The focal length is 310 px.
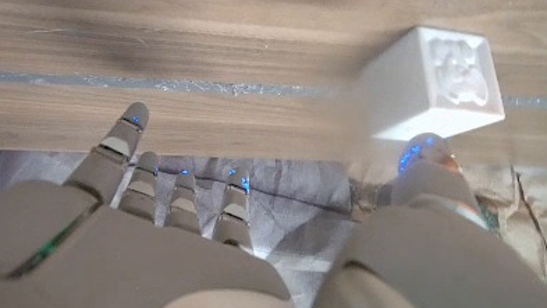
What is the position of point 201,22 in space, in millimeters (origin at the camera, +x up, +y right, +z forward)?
(72, -44, 181)

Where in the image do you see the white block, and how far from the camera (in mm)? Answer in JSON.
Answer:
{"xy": [437, 80], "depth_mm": 203}

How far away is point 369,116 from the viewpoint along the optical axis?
240 millimetres

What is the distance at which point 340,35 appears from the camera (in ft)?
0.687

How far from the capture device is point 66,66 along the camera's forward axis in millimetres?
208

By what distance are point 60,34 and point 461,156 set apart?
58.0 centimetres

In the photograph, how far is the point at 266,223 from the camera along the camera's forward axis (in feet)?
1.732

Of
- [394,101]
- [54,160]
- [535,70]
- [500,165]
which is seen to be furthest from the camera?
[500,165]

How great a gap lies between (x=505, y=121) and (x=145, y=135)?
16.28 inches

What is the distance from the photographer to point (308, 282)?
50.8 cm

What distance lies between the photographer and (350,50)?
0.227 meters

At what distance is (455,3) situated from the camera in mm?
192

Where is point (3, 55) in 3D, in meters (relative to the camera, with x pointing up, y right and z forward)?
(0.065, -0.189, 0.187)

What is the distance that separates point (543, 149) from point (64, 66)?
2.082 feet

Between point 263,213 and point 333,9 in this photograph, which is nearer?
point 333,9

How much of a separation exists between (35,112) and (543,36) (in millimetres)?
415

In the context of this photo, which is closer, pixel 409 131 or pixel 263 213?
pixel 409 131

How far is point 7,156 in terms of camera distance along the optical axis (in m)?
0.411
